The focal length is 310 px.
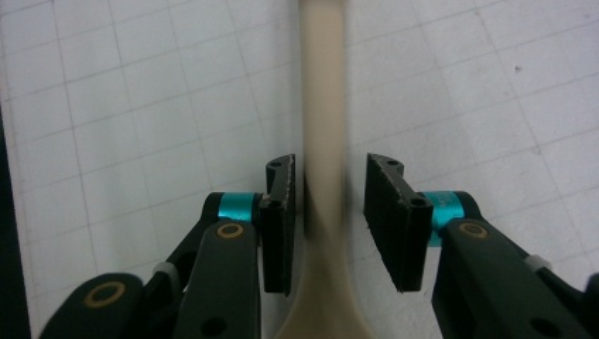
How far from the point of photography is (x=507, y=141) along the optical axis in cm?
11.1

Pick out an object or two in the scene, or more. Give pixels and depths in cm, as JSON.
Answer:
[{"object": "handle", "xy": [322, 106], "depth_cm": 9.7}]

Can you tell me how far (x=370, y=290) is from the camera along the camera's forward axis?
0.345 ft

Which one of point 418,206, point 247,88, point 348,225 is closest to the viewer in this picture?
point 418,206

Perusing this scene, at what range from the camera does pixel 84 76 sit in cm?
12.4

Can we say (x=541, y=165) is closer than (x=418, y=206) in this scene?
No

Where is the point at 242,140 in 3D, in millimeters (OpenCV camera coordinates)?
(-22, -11, 116)

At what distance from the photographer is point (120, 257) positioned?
0.11 meters

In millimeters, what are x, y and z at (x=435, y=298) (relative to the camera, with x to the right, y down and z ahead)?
(31, 29, 68)

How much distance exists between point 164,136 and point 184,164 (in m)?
0.01

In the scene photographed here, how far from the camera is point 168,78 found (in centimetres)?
12.2

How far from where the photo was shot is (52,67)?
0.410 feet

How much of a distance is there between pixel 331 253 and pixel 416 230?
0.03 metres

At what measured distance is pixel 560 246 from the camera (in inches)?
4.13

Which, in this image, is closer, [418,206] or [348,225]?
[418,206]

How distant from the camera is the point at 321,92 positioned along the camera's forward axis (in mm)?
98

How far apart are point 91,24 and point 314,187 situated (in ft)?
0.39

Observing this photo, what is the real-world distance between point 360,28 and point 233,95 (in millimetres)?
57
